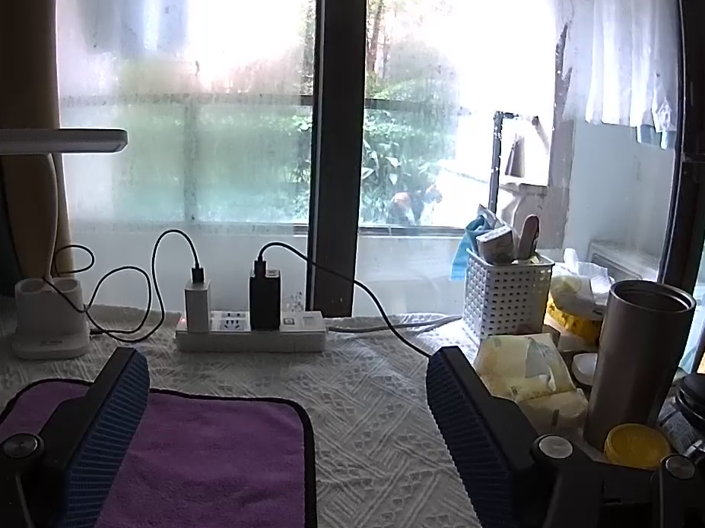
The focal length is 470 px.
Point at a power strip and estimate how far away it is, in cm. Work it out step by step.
Position in the image: (303, 331)
Opposite edges: (175, 331), (326, 331)
Size in the image = 326 − 175 = 151 px
True size ≈ 19.0 cm
Depth = focal length × true size / size in the image = 470 × 19.0 / 151 = 59.1 cm
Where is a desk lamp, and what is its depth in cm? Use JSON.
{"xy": [50, 331], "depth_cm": 54.0}
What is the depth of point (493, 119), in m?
0.750
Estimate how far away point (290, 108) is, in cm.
74.1
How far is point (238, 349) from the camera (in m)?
0.570
